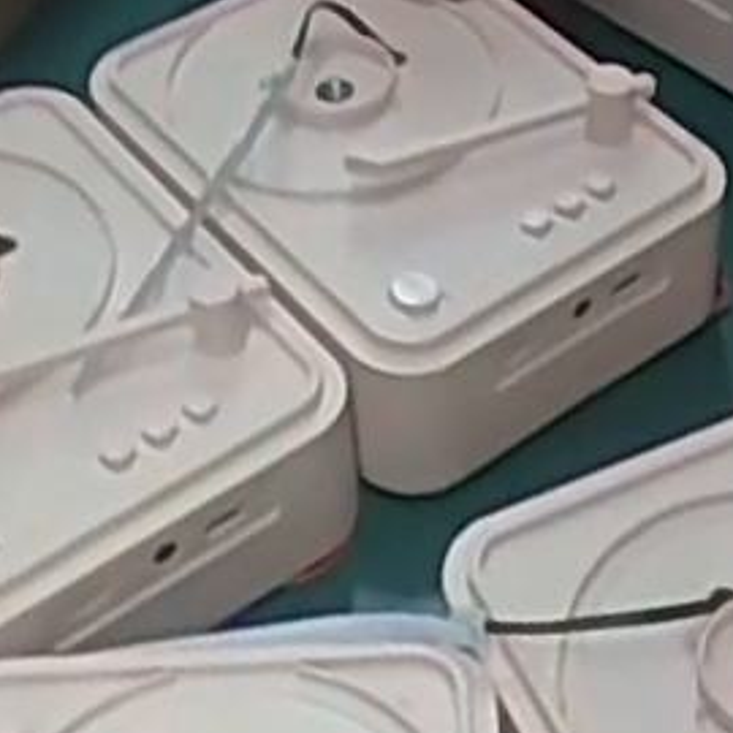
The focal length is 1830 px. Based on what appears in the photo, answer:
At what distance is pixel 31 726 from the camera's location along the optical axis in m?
0.31

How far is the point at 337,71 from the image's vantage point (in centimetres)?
42.0

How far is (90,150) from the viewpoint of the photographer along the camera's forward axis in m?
0.40

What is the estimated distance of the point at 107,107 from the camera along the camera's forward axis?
0.41m

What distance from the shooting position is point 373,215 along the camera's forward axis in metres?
0.38

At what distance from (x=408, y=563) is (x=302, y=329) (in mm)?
57

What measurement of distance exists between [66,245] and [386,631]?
115mm

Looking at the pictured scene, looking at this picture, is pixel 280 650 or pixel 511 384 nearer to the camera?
pixel 280 650

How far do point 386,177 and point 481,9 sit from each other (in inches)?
2.67

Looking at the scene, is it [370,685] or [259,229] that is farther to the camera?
[259,229]

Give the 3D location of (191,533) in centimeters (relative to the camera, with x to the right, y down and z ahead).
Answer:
(-3.2, 3.1, 34.8)

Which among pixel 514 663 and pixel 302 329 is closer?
pixel 514 663

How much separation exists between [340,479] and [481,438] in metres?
0.03

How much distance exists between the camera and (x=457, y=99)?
0.42 metres

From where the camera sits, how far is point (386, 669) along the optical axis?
1.037 ft

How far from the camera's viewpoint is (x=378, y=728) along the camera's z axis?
308 millimetres

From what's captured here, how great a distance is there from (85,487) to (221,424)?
28mm

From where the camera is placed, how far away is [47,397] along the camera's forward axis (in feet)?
1.17

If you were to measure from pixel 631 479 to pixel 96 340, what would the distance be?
0.342 feet

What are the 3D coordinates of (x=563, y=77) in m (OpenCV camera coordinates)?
(0.045, -0.066, 0.415)

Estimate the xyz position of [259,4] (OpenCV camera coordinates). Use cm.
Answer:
(-2.5, -8.6, 43.3)
